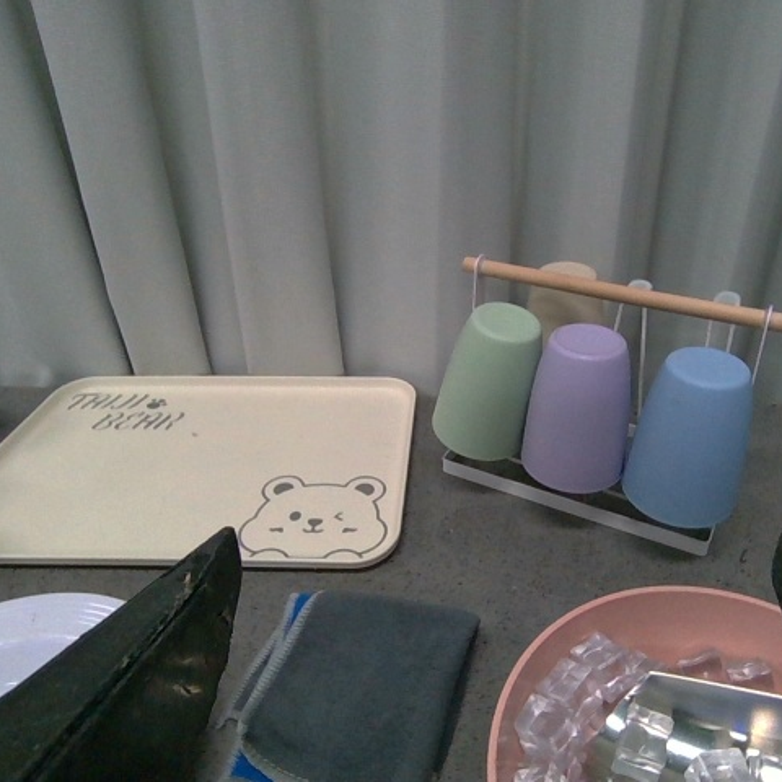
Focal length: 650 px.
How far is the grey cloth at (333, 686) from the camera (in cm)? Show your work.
Real size: about 12.9 cm
Endpoints: (240, 686), (460, 686)
Apparent size = 460 - 240 = 220 px
Distance = focal length * real size / apparent size = 650 * 12.9 / 220 = 38.1 cm
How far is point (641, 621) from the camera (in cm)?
33.1
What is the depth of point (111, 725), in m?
0.068
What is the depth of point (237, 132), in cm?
54.1
